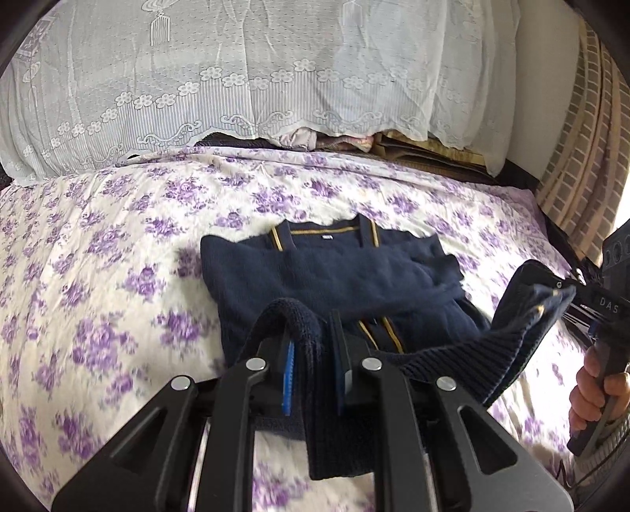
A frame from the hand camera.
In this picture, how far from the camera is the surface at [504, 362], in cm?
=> 7.8
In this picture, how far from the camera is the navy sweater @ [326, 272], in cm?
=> 27.5
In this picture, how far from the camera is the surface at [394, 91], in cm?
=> 47.4
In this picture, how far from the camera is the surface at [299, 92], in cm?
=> 47.1
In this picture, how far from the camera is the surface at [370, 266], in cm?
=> 29.0
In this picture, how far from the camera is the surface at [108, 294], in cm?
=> 19.0
